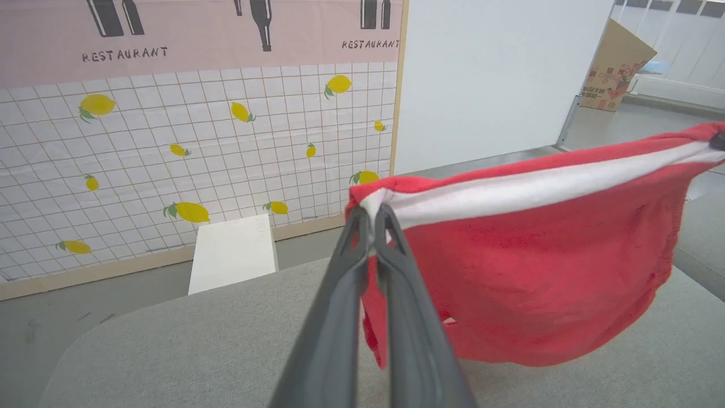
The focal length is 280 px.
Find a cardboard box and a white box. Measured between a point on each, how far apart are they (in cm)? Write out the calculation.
Cardboard box: at (614, 68), depth ≈ 221.8 cm
White box: at (231, 251), depth ≈ 81.8 cm
Gap in the image plane ≈ 278.4 cm
Depth gap = 221.8 − 81.8 = 140.0 cm
Straight-line distance = √(gap in the image plane² + depth gap²) = √(278.4² + 140.0²) = 311.6 cm
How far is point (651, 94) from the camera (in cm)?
248.4
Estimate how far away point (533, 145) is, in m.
1.550
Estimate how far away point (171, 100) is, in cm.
67.5
